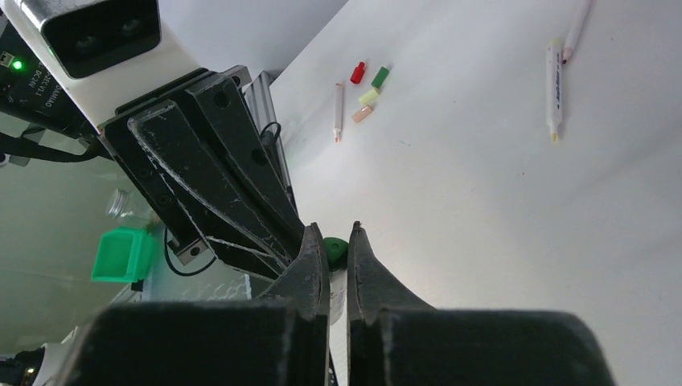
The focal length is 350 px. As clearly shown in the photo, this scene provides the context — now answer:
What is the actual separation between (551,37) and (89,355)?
437 millimetres

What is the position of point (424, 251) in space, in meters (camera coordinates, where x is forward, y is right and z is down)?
(0.364, 0.084, 0.061)

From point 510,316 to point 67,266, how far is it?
1801 mm

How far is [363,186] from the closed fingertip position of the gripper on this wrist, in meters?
0.307

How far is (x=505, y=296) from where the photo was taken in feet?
0.971

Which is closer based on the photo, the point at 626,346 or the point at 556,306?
the point at 626,346

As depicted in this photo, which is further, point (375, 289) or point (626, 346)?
point (626, 346)

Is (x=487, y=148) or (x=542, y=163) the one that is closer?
(x=542, y=163)

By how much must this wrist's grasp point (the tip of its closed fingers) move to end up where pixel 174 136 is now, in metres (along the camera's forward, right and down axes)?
(0.003, -0.073, -0.042)

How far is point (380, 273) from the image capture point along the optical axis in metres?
0.093

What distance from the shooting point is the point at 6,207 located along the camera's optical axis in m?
1.135

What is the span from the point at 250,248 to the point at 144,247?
76.5 centimetres

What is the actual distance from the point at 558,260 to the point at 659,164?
0.101m

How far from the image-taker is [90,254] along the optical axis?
1.388m

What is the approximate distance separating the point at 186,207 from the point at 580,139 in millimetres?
318

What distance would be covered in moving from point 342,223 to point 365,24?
0.356 m

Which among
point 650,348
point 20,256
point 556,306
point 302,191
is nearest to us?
point 650,348

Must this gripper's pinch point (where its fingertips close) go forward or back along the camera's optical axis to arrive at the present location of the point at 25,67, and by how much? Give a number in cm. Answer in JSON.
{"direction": "forward", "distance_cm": 1.9}

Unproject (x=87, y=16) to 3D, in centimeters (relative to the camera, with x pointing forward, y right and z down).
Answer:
(12.6, -9.4, -6.5)

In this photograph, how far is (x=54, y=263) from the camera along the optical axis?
1368mm

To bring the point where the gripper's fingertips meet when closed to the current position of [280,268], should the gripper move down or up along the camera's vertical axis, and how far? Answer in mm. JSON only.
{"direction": "down", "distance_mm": 22}

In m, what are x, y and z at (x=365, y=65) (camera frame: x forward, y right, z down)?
(0.548, 0.034, -0.202)

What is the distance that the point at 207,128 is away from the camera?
16.4 cm

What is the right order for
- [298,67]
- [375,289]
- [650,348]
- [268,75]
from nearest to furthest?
[375,289] < [650,348] < [298,67] < [268,75]

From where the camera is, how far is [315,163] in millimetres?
541

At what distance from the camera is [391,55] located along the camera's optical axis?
0.515 meters

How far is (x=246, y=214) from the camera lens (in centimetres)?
16.5
